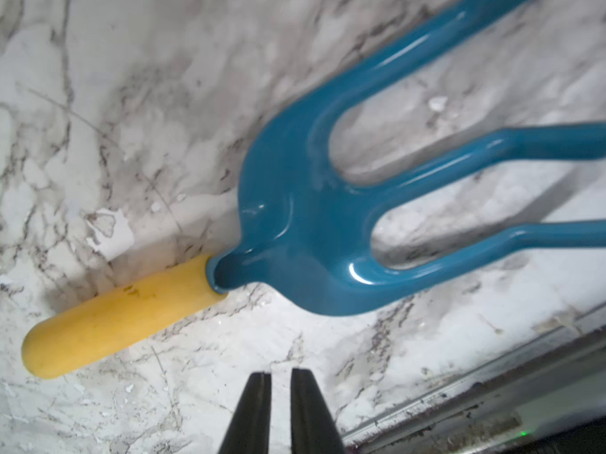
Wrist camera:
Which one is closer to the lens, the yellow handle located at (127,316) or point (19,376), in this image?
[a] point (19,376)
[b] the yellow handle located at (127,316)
b
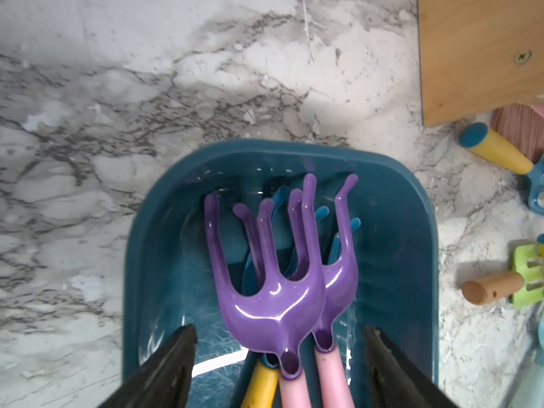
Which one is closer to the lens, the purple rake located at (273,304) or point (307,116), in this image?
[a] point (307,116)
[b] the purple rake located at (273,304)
b
